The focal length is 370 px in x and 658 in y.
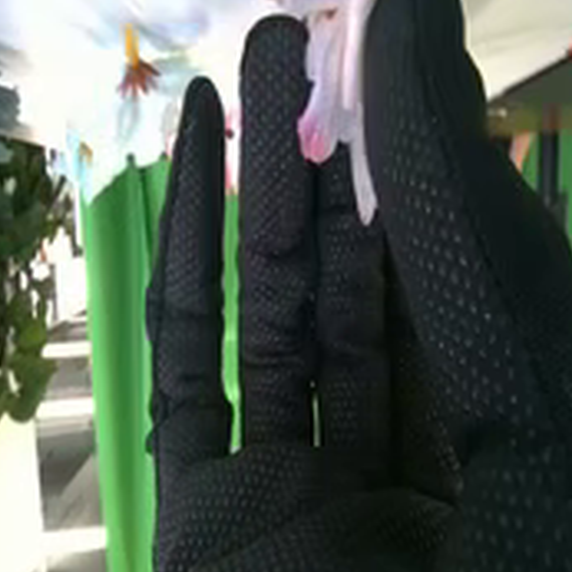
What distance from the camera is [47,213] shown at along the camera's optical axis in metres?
2.64

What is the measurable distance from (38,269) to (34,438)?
761 mm

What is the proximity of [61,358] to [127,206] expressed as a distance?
7.866 ft

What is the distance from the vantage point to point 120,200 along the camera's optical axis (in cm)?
139.2

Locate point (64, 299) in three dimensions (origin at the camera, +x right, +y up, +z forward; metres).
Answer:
(-1.790, -0.061, 3.121)

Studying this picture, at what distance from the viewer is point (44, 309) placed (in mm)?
2928

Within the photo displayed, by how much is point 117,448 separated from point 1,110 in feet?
4.79

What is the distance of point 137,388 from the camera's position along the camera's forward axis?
56.90 inches

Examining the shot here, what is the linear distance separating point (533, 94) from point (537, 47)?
3.76 inches

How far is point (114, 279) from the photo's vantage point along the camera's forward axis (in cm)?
140.3

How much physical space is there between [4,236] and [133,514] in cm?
185.3

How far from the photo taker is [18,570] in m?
2.82

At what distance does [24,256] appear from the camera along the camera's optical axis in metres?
2.68

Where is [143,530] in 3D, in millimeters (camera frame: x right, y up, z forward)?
(-547, -533, 1473)

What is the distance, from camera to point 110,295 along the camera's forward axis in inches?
55.34

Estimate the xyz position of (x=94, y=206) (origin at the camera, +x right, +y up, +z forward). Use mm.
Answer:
(-663, 155, 1332)

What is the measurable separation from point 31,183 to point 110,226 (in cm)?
169.6

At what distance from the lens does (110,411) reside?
4.703 ft
